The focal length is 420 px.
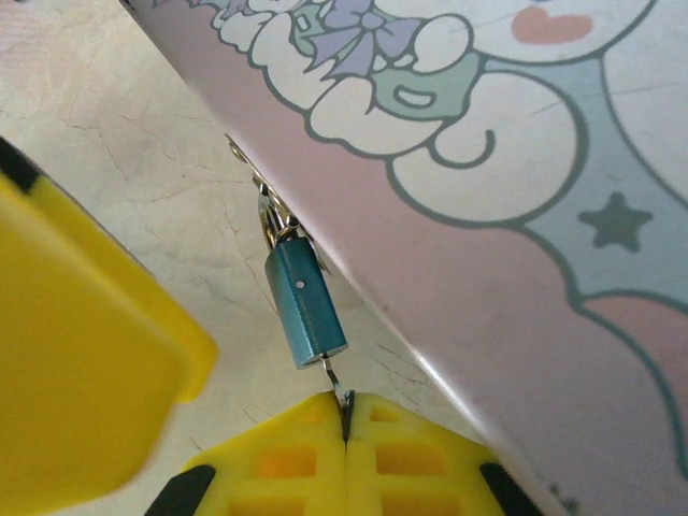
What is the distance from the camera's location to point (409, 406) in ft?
0.383

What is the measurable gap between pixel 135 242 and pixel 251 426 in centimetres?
10.5

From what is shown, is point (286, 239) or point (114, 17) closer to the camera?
point (286, 239)

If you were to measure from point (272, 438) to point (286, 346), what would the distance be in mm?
67

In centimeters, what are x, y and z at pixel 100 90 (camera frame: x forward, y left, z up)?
(26.3, 15.0, 10.6)

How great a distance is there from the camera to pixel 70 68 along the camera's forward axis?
11.55 inches

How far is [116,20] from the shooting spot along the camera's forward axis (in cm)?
29.5

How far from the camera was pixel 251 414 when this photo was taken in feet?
0.441

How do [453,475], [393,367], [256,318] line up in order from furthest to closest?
[256,318]
[393,367]
[453,475]

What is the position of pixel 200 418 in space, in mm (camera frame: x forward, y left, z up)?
(141, 46, -53)

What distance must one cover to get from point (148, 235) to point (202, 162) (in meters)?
0.041

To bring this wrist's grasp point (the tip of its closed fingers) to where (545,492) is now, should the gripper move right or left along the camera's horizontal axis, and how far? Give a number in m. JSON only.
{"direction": "right", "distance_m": 0.024}

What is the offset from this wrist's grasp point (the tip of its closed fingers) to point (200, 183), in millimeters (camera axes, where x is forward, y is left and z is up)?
(96, 64, 69)

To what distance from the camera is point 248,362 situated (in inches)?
5.60

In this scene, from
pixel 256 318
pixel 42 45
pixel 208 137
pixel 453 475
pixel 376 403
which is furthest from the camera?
pixel 42 45

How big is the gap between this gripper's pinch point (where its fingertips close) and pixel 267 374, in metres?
0.052

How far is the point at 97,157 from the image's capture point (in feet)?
0.761

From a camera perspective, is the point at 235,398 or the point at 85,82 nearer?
the point at 235,398

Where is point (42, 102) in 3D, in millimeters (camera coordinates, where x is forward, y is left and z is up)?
(289, 205, 109)

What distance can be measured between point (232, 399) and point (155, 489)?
38 mm

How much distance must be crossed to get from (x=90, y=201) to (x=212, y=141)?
76 millimetres

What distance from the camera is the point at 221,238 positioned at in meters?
0.170

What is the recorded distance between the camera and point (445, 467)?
0.211ft

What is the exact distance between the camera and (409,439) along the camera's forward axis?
7.2 cm

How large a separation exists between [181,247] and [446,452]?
14.3cm

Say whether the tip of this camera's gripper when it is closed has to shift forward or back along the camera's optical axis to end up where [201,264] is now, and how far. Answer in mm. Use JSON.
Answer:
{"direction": "forward", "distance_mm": 76}

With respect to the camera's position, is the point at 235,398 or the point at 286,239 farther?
the point at 235,398
